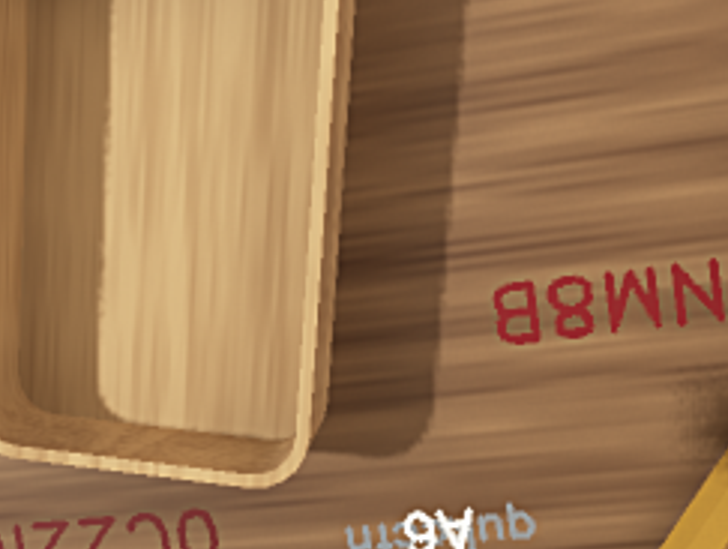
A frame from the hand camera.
the depth at point x=417, y=529?
[A] 9.8 centimeters
[B] 23.8 centimeters
[C] 37.1 centimeters
[D] 15.3 centimeters

B

Please give distance of the tray at pixel x=154, y=184 from point x=390, y=76.
[A] 2.7 centimeters
[B] 1.5 centimeters
[C] 5.0 centimeters

C

distance from point x=411, y=517 to point x=238, y=421?
[A] 3.9 centimeters
[B] 6.7 centimeters
[C] 11.5 centimeters

A

What depth would a depth sensor at the camera report for the tray at pixel x=154, y=184?
[A] 10.9 centimeters
[B] 22.9 centimeters
[C] 100.4 centimeters
[D] 47.9 centimeters

B

